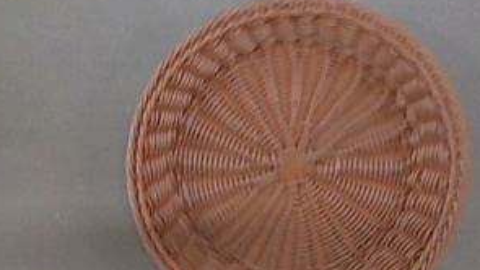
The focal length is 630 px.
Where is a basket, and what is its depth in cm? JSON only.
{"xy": [298, 150], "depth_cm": 58.2}
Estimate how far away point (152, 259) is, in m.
0.615
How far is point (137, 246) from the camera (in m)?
0.613
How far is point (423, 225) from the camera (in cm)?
56.5
